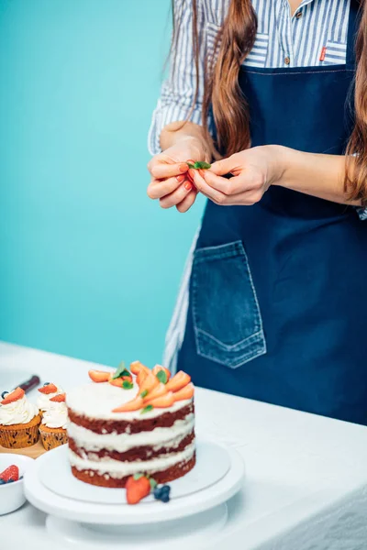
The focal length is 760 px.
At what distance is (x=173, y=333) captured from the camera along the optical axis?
6.00 ft

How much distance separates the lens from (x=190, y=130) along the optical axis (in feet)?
5.67

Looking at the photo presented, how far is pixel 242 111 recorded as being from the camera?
5.28 ft

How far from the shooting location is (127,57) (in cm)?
306

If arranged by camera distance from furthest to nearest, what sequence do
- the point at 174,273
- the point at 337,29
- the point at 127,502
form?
1. the point at 174,273
2. the point at 337,29
3. the point at 127,502

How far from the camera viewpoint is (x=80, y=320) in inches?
136

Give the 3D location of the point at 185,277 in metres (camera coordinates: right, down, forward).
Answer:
(0.01, 0.01, 1.80)

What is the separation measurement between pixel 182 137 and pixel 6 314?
7.54ft

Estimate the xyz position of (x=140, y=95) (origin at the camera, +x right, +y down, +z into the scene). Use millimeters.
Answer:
(-172, -725, 3059)

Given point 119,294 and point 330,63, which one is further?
point 119,294

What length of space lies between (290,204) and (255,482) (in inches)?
29.3

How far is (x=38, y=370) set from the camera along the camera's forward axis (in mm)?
1553

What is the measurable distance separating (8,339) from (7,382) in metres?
2.36

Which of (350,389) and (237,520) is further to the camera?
(350,389)

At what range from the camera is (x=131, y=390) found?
96cm

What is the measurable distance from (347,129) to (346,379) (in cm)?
52

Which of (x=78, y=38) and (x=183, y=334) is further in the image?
(x=78, y=38)

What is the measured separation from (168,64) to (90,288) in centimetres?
167

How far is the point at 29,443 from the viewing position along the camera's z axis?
114 cm

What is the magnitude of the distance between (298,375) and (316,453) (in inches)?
18.3

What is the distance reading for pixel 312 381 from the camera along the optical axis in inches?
62.9

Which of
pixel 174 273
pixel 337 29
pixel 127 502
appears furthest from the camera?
pixel 174 273

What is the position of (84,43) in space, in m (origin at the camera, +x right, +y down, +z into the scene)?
(-0.42, -0.98, 3.19)
